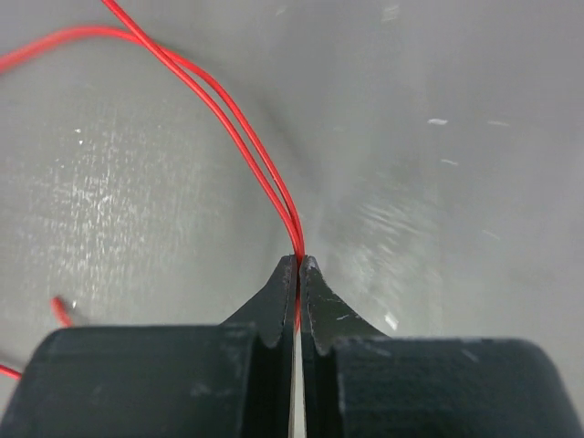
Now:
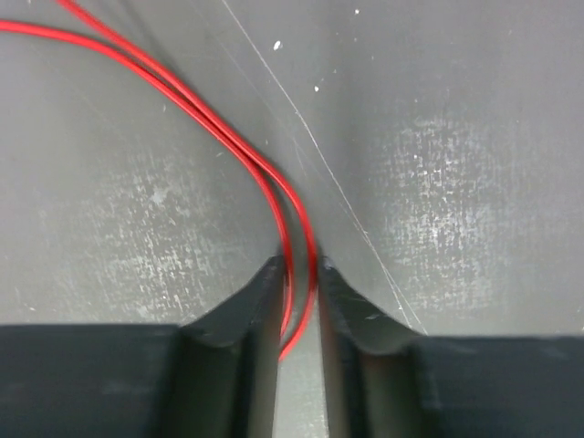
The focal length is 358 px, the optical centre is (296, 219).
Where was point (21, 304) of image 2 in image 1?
[133, 231]
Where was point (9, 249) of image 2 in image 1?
[151, 183]
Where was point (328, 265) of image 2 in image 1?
on the gripper
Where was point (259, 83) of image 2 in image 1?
[411, 141]
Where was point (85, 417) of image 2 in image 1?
on the gripper
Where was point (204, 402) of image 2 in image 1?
on the gripper
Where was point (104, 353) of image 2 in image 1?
on the gripper
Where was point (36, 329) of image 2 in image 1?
on the gripper
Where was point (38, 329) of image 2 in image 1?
on the gripper
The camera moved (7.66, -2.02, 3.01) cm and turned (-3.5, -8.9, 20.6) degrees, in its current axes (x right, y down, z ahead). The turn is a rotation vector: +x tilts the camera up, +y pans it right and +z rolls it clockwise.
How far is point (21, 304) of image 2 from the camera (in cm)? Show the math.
In image 1: (133, 231)
Lens distortion: small
Without the rotation = (133, 231) rotated by (3.5, 8.9, -20.6) degrees = (205, 253)
Shift in x = 205 - 21 = 184 px
Pixels from centre = 205 - 296 = -91 px
Depth = (focal length * move right - pixels from centre * move ahead) / shift = (358 * 7.66 - (-91) * 3.01) / 184 = (2742.28 - (-273.91)) / 184 = 3016.19 / 184 = 16.4 cm
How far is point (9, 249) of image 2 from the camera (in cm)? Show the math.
In image 1: (151, 183)
Lens distortion: small
Without the rotation = (151, 183) rotated by (3.5, 8.9, -20.6) degrees = (204, 205)
Shift in x = 204 - 9 = 195 px
Pixels from centre = 204 - 296 = -92 px
Depth = (focal length * move right - pixels from centre * move ahead) / shift = (358 * 7.66 - (-92) * 3.01) / 195 = (2742.28 - (-276.92)) / 195 = 3019.2 / 195 = 15.5 cm
